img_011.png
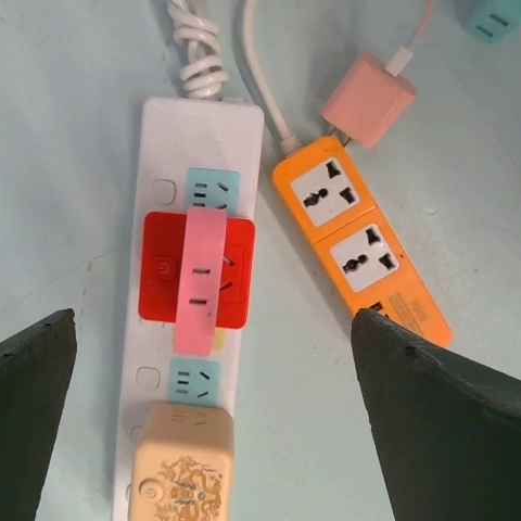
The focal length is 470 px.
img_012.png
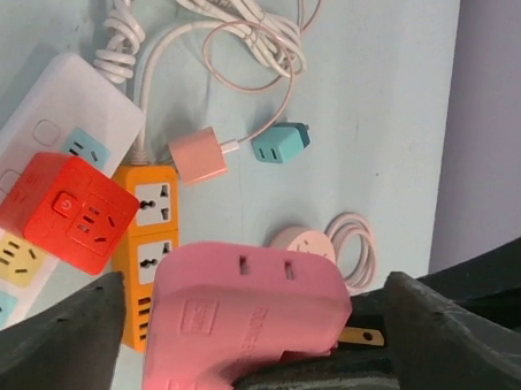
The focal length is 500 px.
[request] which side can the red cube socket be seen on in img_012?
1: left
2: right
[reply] 1
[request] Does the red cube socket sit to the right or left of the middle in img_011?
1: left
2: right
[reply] 1
